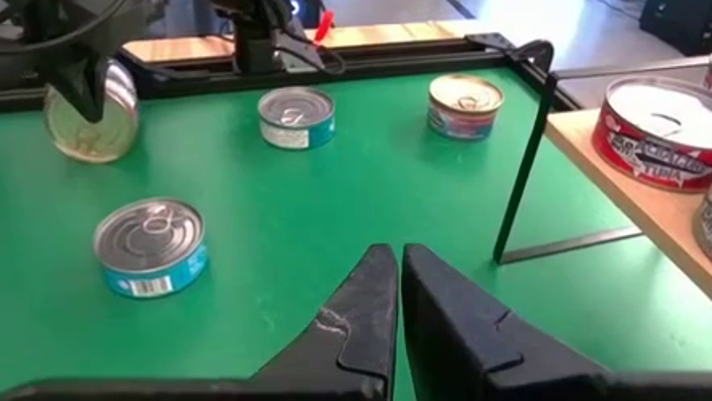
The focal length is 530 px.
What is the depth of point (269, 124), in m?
0.57
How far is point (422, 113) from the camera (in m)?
0.65
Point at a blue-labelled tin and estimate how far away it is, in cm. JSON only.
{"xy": [152, 250], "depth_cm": 40.5}
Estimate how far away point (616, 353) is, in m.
0.39
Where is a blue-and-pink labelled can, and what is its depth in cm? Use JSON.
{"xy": [466, 99], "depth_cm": 60.0}
